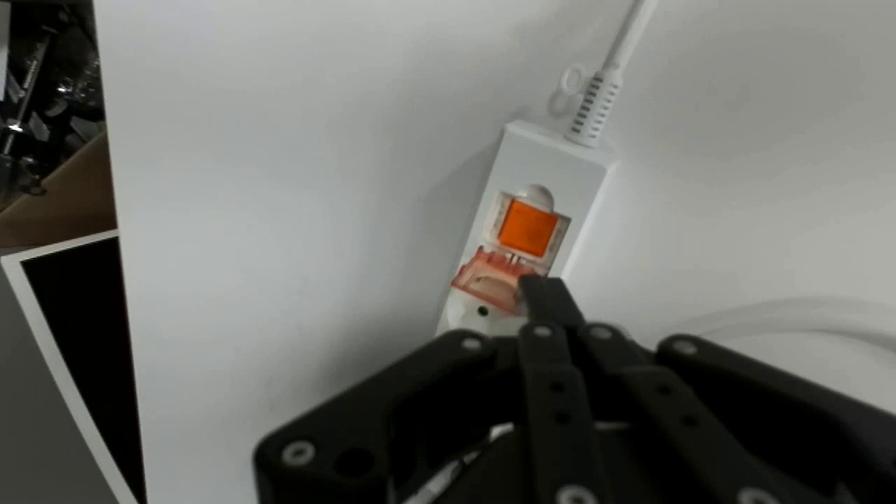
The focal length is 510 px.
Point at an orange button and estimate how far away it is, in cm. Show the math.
Position in the image: (527, 229)
Edges: (504, 220), (550, 237)
Apparent size = sqrt((550 - 504)^2 + (237 - 220)^2) = 49 px
Actual size: about 2.2 cm
Distance from the camera = focal length * actual size / apparent size = 510 * 2.2 / 49 = 22.9 cm
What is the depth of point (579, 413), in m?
0.091
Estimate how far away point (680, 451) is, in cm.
8.1
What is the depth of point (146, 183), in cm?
34.4
